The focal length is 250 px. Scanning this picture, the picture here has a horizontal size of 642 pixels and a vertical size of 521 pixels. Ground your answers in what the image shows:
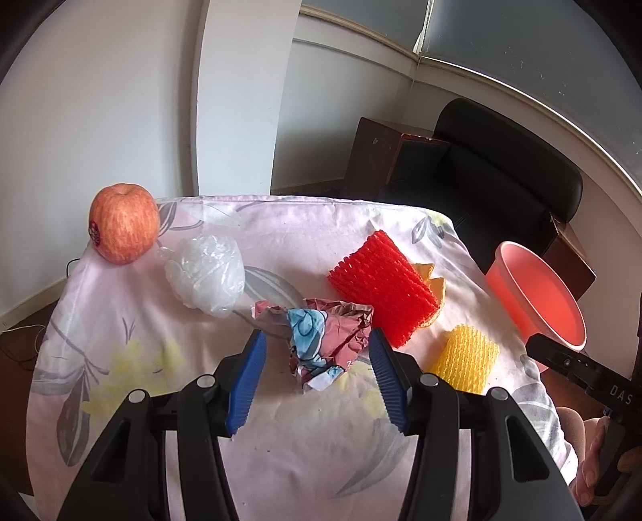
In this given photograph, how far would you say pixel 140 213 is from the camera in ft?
0.60

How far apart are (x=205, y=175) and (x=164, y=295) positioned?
626 millimetres

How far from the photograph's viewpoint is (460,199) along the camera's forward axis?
0.85 m

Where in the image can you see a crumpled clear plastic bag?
[206, 275]

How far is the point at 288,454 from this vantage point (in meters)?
0.12

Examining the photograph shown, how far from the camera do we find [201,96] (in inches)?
19.19

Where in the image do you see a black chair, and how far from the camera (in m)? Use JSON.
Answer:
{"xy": [501, 176], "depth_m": 0.811}

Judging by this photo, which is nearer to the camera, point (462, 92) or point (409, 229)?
point (409, 229)

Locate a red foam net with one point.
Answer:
(384, 284)

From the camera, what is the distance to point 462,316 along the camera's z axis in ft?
0.79

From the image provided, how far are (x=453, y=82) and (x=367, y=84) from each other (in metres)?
0.51

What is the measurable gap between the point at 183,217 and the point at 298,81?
0.94m

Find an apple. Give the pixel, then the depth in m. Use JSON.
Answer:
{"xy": [122, 223], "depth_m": 0.167}

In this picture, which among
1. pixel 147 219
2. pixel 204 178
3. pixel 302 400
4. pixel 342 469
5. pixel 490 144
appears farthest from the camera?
pixel 490 144

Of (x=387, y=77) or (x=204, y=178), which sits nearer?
(x=204, y=178)

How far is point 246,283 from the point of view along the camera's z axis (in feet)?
0.71

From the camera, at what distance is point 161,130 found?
557mm

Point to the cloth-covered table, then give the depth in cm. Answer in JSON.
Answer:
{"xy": [280, 441], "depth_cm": 13.0}

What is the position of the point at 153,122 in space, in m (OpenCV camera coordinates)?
(-0.504, -0.453, 0.520)

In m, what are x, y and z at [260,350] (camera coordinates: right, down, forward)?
(-0.027, 0.036, 0.108)

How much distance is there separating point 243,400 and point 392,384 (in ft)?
0.18

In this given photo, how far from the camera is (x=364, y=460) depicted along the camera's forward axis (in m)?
0.13
